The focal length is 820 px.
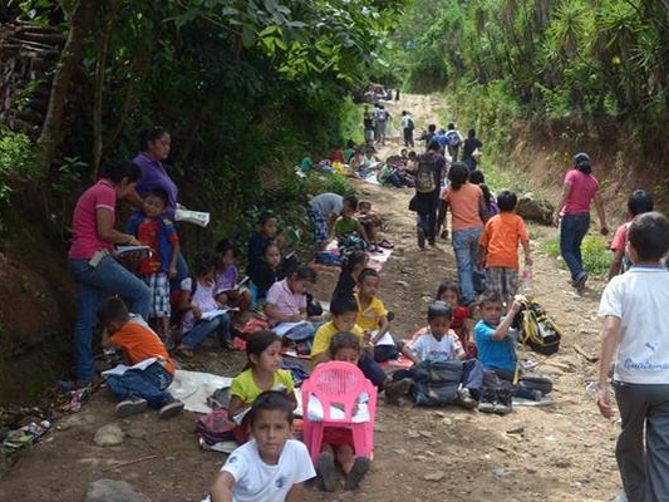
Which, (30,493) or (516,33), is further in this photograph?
(516,33)

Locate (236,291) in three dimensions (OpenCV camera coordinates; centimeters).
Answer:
(-96, 40, 798)

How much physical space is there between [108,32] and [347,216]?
4855mm

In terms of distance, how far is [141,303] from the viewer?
6227mm

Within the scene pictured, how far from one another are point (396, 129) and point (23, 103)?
26506 mm

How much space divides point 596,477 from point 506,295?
335cm

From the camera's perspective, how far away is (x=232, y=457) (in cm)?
369

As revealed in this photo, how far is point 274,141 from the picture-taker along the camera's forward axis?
39.4ft

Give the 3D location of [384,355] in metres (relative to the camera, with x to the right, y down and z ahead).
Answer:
(0.46, 0.95, 7.44)

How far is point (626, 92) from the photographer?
14854 millimetres

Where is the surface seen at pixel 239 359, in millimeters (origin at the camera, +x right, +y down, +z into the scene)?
(-857, 976, 7348)

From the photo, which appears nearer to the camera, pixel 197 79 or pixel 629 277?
pixel 629 277

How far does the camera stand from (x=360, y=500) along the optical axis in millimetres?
4710

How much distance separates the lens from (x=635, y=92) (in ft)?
47.7

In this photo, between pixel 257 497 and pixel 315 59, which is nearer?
pixel 257 497

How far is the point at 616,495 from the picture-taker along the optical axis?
16.5 ft

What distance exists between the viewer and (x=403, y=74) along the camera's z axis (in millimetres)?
46073

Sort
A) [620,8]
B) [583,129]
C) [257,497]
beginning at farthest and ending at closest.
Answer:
[583,129] → [620,8] → [257,497]

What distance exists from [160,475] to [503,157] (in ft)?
65.9

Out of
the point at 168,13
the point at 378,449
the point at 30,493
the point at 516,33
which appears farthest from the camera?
the point at 516,33

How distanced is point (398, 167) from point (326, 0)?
46.4 feet

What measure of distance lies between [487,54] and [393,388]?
78.5ft

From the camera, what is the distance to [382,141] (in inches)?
1151
